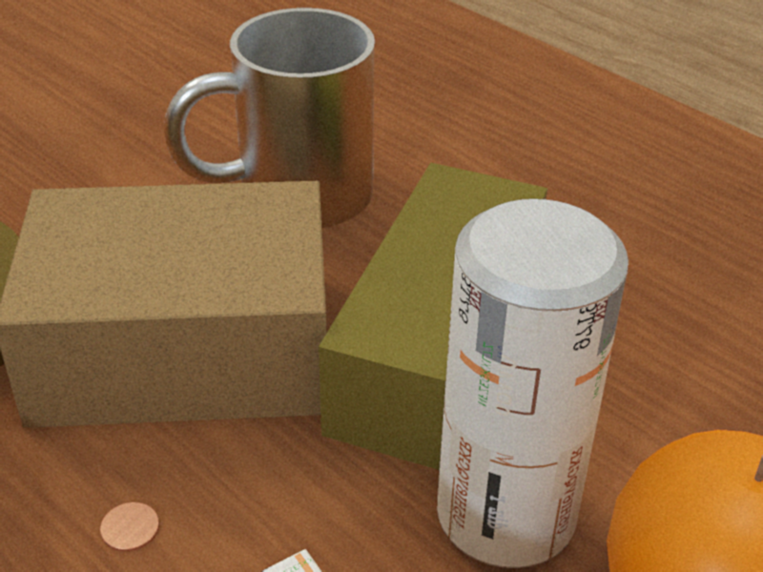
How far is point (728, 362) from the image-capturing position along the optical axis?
0.497 metres

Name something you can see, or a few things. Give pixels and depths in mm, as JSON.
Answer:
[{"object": "can", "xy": [525, 377], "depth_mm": 345}, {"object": "box", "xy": [166, 304], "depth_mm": 434}]

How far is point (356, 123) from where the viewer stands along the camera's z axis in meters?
0.541

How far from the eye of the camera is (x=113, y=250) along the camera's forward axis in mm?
459

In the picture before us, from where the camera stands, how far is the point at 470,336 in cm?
34.8

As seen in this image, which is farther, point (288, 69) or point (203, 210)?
point (288, 69)

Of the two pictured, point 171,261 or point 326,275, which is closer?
point 171,261

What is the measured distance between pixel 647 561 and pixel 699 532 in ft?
0.066

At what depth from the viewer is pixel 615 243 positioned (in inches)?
13.54

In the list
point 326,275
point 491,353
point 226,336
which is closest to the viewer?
point 491,353

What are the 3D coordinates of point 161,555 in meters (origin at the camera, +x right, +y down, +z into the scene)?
(-0.081, 0.100, 0.415)

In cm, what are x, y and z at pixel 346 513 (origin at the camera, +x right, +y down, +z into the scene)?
(-1.3, 8.8, 43.1)

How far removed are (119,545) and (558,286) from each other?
19.8cm

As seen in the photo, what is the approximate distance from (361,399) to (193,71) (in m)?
0.324

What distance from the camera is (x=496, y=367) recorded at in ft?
1.138

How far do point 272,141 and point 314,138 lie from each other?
0.068 feet

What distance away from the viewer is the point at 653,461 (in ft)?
1.220

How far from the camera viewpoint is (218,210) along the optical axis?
0.481 metres
